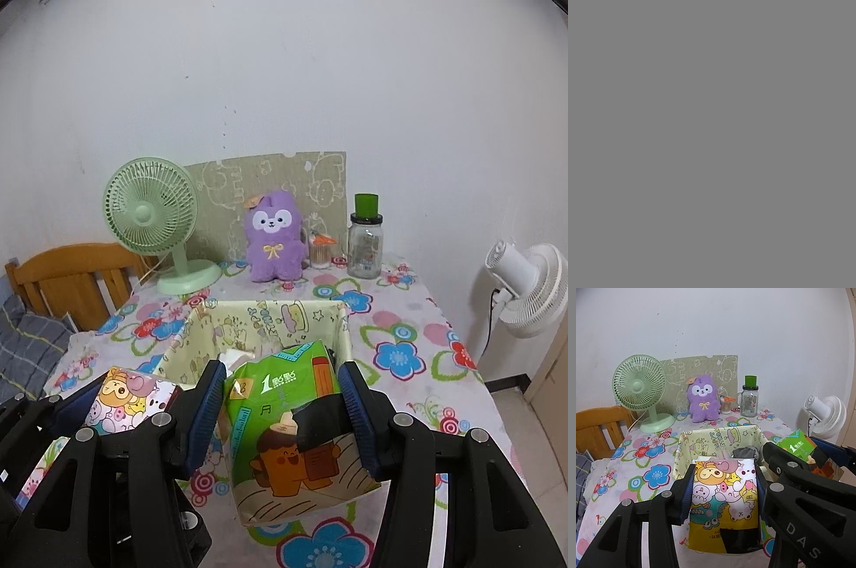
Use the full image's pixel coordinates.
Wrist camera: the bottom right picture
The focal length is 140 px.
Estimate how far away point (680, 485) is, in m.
0.080
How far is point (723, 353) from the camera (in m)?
0.600
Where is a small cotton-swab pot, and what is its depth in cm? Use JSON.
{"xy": [726, 406], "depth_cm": 65.3}
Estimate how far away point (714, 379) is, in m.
0.658
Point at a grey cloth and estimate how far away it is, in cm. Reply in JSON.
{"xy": [746, 453], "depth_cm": 29.5}
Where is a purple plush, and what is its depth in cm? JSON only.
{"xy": [702, 400], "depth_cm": 57.6}
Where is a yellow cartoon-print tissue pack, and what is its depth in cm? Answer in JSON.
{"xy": [724, 500], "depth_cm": 8.7}
